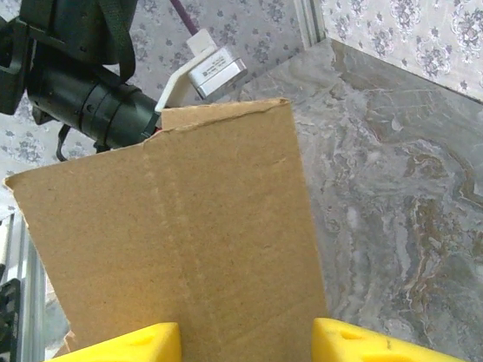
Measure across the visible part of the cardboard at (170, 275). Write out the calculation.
Physical size ≈ 7.2 cm
Endpoints: (58, 297), (316, 248)
Apparent size = √((316 - 58)² + (297 - 248)²) = 263 px
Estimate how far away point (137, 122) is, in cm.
27.2
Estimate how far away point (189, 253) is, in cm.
8.5
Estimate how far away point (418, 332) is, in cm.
32.3
